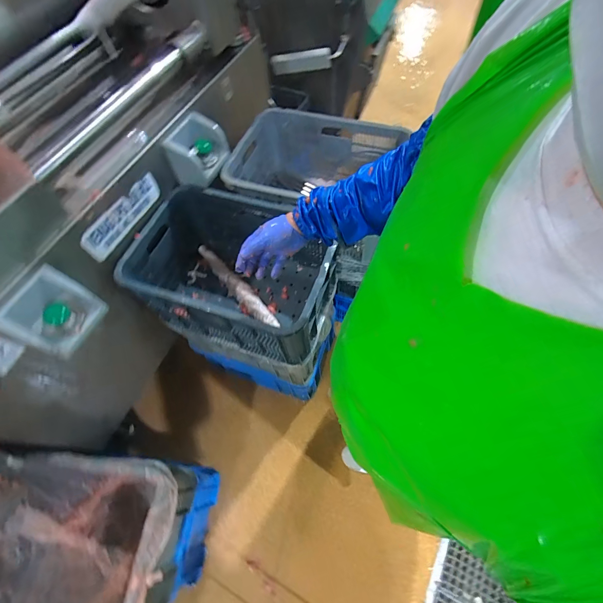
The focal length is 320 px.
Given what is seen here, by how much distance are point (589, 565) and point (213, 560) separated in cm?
131.6

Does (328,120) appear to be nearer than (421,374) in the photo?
No

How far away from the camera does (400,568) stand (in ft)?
3.51

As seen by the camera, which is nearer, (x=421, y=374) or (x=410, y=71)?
(x=421, y=374)

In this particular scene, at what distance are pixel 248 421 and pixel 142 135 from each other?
1.08 metres

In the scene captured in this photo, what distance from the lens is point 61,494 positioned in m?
0.96

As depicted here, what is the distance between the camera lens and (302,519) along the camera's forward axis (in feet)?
3.74

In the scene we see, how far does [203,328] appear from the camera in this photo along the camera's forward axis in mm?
963

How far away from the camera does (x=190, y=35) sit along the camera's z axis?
864mm

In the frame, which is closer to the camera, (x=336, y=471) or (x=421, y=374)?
(x=421, y=374)

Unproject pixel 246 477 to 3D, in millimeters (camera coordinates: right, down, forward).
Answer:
(-212, 683, 1240)

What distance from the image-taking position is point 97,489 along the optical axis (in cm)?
99.2

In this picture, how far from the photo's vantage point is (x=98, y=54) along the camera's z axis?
0.96m

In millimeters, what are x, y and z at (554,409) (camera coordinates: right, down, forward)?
(123, 53, 155)

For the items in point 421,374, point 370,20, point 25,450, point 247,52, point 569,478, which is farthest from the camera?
point 370,20

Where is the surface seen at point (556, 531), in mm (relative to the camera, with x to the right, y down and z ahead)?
(113, 102, 141)

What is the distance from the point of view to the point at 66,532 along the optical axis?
940 millimetres

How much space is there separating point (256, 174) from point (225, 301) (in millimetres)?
476

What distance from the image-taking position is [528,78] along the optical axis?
19.1cm

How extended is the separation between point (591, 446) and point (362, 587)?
1.27 meters

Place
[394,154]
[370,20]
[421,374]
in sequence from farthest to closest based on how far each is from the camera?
[370,20], [394,154], [421,374]

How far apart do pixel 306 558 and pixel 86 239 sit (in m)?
1.20
